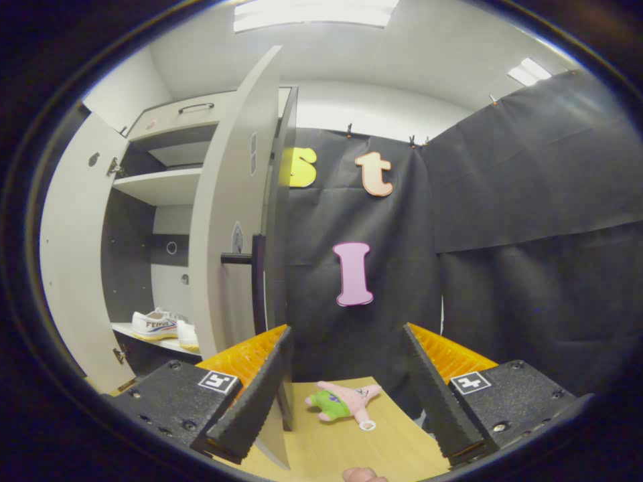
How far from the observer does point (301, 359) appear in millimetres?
857

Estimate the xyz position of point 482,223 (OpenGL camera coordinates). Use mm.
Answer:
(662, 90, -705)

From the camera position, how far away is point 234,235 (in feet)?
0.708

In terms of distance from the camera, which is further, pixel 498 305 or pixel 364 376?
pixel 364 376

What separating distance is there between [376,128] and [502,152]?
829 millimetres

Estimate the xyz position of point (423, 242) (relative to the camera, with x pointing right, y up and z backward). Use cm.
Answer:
(51.0, -0.4, -99.2)

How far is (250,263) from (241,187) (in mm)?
117

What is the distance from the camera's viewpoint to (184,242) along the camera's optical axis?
626mm

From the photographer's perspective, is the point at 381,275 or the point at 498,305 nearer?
the point at 498,305

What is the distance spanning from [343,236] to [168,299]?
2.618 ft

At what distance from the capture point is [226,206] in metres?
0.186

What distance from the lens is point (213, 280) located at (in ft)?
0.505

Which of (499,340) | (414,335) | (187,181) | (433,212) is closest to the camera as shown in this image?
(414,335)

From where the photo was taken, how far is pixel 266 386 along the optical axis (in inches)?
3.31

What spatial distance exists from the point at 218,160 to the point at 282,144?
320mm

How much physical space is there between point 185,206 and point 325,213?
2.013ft

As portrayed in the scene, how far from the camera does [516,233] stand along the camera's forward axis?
544 mm

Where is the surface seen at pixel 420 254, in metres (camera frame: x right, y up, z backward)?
(0.484, -0.072, -0.976)

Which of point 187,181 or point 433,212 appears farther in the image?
point 433,212

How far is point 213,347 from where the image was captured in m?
0.133

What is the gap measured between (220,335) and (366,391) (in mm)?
689

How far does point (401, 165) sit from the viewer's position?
1080 millimetres

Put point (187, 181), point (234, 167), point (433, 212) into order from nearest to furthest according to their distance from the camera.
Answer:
point (234, 167), point (187, 181), point (433, 212)
